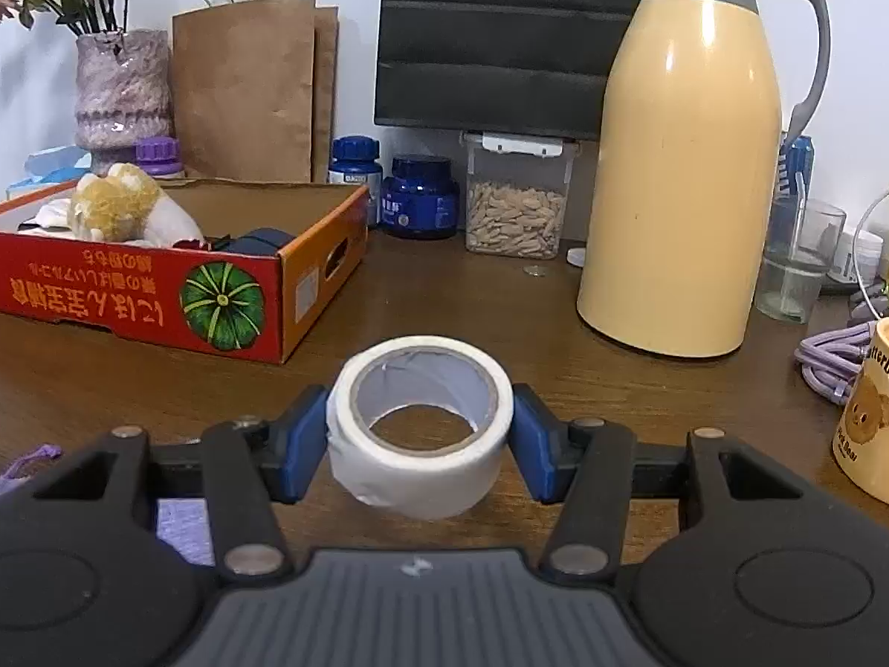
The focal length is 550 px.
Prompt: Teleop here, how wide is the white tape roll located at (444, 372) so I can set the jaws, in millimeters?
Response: about 42 millimeters

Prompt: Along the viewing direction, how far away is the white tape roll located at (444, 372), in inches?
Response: about 5.9 inches

